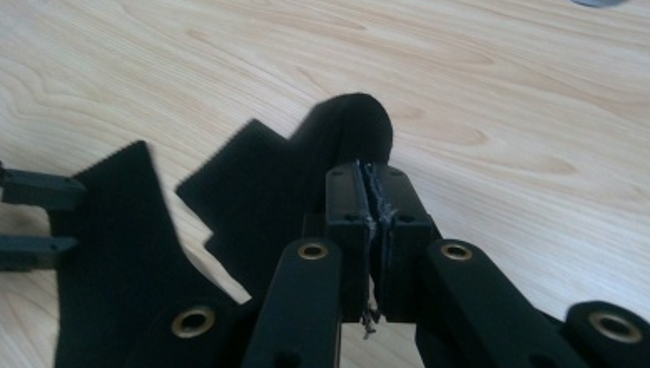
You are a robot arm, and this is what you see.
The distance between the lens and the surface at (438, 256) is 7 centimeters.
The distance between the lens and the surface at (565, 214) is 19 centimeters.
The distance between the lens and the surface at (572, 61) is 24 centimeters.
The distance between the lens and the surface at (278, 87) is 27 centimeters.
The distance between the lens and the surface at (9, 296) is 22 centimeters.
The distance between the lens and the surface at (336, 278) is 7 centimeters.
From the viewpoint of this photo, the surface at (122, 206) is 23 centimeters away.
